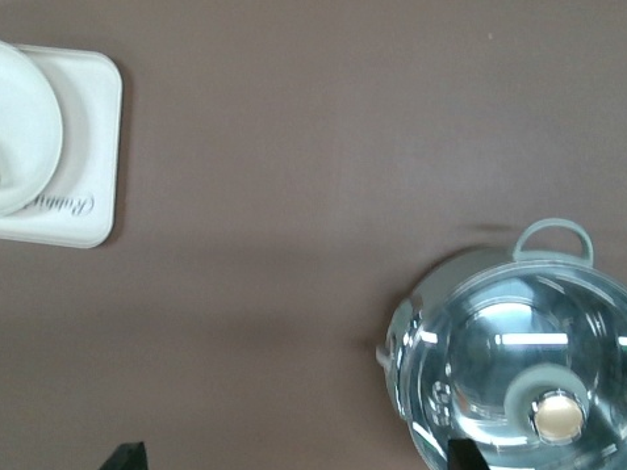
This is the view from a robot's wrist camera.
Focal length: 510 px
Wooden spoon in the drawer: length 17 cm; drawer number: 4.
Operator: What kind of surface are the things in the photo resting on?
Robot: A plain brown surface
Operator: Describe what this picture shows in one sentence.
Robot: A pot with a clear lid sits at the lower right of a brown surface, with a round white dish on a white square tray-like item at the upper left.
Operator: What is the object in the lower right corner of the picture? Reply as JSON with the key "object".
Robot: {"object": "pot with a clear lid"}
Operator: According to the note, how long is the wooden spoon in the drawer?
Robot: 17 cm
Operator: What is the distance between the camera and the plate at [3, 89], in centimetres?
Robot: around 61 centimeters
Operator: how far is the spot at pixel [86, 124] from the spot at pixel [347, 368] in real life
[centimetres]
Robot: around 42 centimeters
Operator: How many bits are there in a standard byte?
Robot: A standard byte has eight bits.
